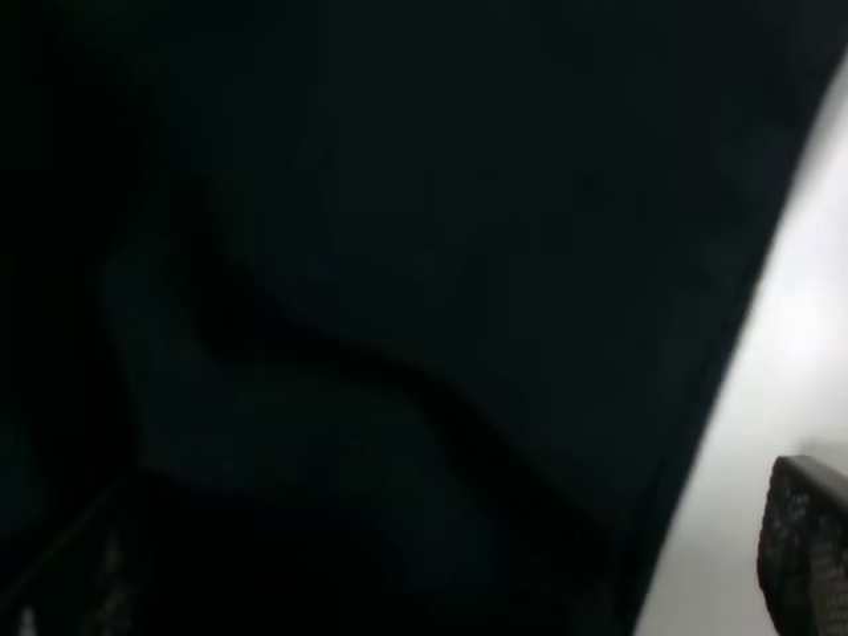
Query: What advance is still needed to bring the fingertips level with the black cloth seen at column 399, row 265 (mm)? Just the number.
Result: 25
